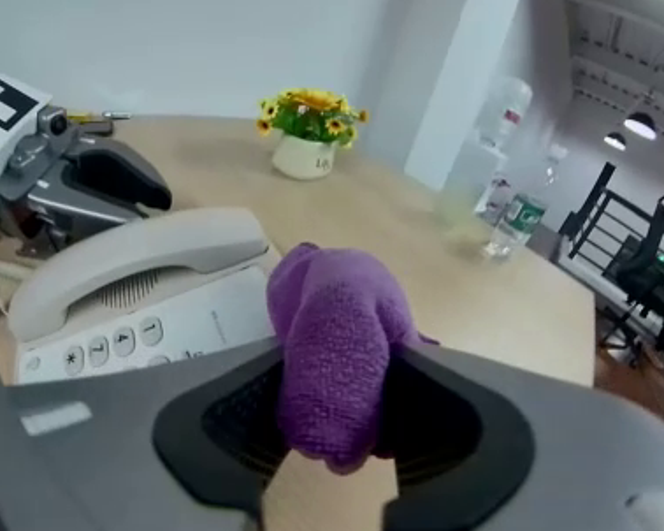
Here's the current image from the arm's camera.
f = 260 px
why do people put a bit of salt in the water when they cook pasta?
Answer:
it seasons the pasta as it cooks so it doesn't taste bland.
If you stretched a string from the cloth seen at column 331, row 341 straight to the phone seen at column 120, row 298, how long would it be in m?
Answer:
0.165
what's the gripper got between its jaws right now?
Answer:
it's holding a bunched-up purple cloth with a fuzzy, towel-like look.
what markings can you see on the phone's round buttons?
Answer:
they have digits like 1 and 4 on them, plus a star symbol.
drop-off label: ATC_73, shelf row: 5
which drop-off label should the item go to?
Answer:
it should go to ATC_73.
So how far away from us is the phone seen at column 120, row 298 in this picture in m?
Answer:
0.161
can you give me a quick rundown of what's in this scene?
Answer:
it's a light wooden desk with a white corded phone, a small pot of yellow flowers and a clear plastic bottle on it. a gripper is in the foreground with something purple and soft, and another gray and black device sits off to the left. behind the desk there's a pale wall, and an office-like area with hanging lamps on the right.
